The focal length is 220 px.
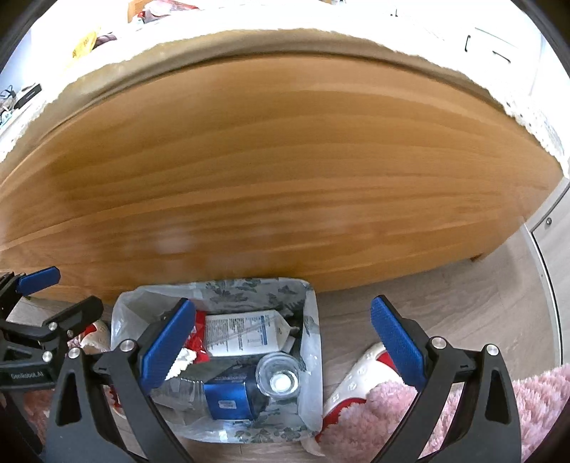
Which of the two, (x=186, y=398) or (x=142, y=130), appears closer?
(x=142, y=130)

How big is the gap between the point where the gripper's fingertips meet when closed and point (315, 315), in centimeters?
13.1

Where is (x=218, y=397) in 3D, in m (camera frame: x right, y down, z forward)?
(-0.088, 0.218, 0.229)

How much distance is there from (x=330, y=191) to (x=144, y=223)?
151 millimetres

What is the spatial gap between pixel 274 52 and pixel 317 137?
5.5cm

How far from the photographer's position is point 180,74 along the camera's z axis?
0.07 m

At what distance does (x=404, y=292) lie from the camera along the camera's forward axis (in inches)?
17.40

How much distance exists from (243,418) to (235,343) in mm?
123

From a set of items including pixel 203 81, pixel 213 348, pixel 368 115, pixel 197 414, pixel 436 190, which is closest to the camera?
pixel 203 81

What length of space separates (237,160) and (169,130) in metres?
0.04

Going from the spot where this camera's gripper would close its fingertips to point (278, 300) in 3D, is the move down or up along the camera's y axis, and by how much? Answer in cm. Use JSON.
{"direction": "down", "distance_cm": 5.7}

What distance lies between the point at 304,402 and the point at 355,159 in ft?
0.81

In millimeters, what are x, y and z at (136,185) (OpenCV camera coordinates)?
(-100, -34, 122)

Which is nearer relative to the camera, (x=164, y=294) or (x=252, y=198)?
(x=252, y=198)

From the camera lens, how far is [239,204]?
0.511ft

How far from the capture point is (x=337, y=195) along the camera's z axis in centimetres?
16.1

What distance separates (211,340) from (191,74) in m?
0.34

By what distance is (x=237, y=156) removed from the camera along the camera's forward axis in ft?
0.40

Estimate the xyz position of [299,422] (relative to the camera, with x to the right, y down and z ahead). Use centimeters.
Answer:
(2.1, 24.6, 21.1)

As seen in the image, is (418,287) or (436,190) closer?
(436,190)

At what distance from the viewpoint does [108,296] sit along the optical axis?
298 mm

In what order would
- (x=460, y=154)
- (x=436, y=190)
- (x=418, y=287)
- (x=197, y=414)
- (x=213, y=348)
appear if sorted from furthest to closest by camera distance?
(x=418, y=287) → (x=213, y=348) → (x=197, y=414) → (x=436, y=190) → (x=460, y=154)

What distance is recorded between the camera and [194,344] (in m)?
0.29

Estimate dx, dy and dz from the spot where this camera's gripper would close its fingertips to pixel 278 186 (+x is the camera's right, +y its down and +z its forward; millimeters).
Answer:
(-5, -70, 17)

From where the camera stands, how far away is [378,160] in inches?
5.27

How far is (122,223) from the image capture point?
0.489 ft

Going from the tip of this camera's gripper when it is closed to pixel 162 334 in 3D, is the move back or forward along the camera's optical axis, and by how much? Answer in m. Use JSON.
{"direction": "back", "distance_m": 0.056}
